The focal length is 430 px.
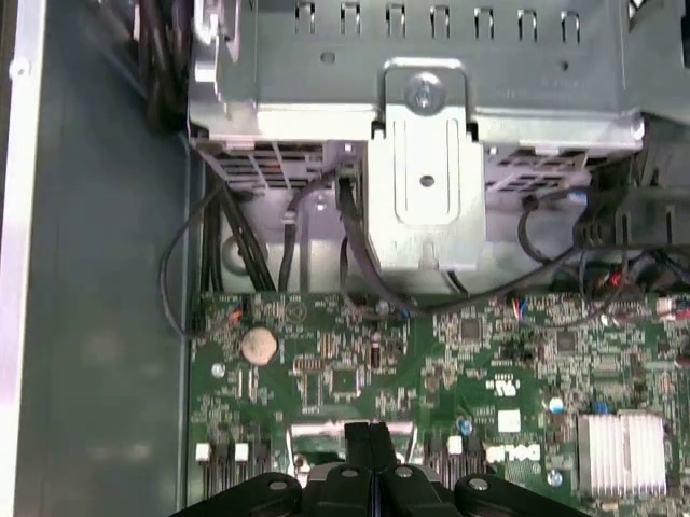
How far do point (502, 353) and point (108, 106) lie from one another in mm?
232

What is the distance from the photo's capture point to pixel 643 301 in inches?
10.03

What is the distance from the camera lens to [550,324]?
25.4cm

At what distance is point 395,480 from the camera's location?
103 millimetres

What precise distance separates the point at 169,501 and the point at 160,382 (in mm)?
67

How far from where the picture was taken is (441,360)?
0.819 feet

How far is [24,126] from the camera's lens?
110mm

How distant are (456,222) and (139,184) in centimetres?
13.5

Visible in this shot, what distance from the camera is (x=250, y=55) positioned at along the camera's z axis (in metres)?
0.164

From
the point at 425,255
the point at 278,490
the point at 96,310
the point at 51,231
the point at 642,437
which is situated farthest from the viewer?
the point at 642,437

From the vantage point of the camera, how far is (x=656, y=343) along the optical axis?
255mm

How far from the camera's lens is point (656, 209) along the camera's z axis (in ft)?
0.602

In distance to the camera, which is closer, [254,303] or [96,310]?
[96,310]

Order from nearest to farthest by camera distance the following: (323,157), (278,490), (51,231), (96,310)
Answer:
(278,490), (51,231), (96,310), (323,157)

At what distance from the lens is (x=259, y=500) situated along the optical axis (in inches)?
3.61

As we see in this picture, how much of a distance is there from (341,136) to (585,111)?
10.4cm

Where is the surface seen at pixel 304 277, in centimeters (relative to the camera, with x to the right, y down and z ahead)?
(-2.4, 0.9, 26.4)

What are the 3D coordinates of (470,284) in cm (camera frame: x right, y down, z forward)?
(7.9, 1.4, 26.5)

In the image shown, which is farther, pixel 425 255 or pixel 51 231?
pixel 425 255

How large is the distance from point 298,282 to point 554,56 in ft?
0.576

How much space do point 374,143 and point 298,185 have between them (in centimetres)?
8.7

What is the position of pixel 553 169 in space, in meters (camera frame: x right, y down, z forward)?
(0.108, -0.048, 0.217)

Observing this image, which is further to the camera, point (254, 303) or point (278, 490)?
point (254, 303)
